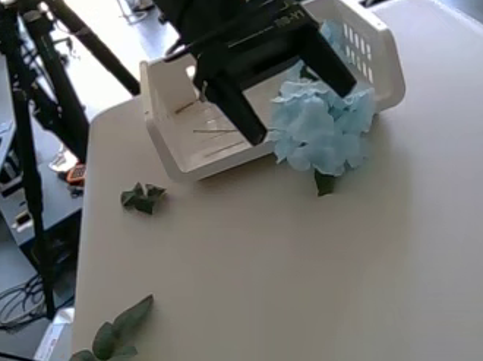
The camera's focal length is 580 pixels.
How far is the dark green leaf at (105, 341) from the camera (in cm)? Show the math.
Real span ≈ 3.7 cm
Endpoints: (96, 357), (113, 329)
Apparent span = √((113 − 96)² + (357 − 329)²) = 33 px
Depth = focal length × real span ÷ apparent span = 580 × 3.7 ÷ 33 = 65.0 cm
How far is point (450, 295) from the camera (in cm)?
57.0
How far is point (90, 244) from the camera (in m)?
0.837
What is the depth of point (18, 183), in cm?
233.6
